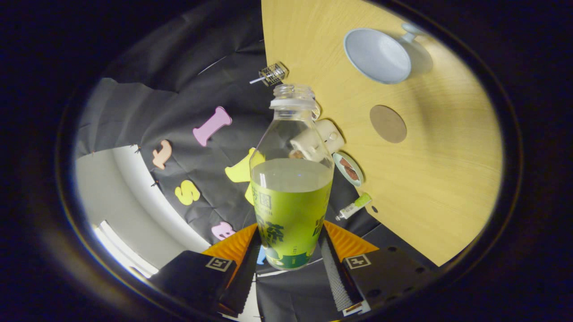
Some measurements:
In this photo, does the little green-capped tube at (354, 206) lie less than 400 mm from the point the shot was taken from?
No.
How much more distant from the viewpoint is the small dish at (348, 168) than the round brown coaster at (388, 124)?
358 mm.
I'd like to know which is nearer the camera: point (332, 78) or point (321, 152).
Point (321, 152).
